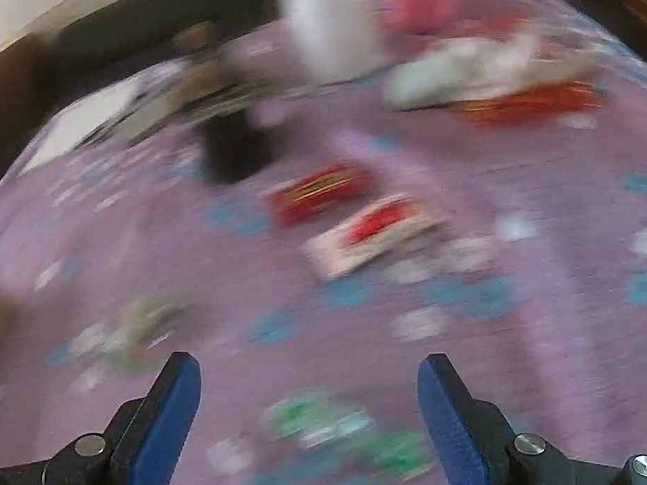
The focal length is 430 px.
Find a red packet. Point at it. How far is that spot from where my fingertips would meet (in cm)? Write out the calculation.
Where the fingertips would meet: at (309, 366), depth ≈ 12.9 cm
Red packet: at (323, 191), depth ≈ 27.6 cm
Forward = object depth - fingertip depth = 27.6 - 12.9 = 14.7 cm
Right of the fingertips ≈ 1.0 cm
Down from the fingertips ≈ -7.3 cm
Total distance = √(forward² + right² + down²) = √(14.7² + 1.0² + (-7.3)²) = 16.4 cm
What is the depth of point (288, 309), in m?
0.238
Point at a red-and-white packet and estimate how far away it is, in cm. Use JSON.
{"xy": [372, 232], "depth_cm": 24.7}
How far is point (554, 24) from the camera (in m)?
0.356
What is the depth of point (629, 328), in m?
0.162
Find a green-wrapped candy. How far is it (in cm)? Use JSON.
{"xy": [344, 431], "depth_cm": 18.0}
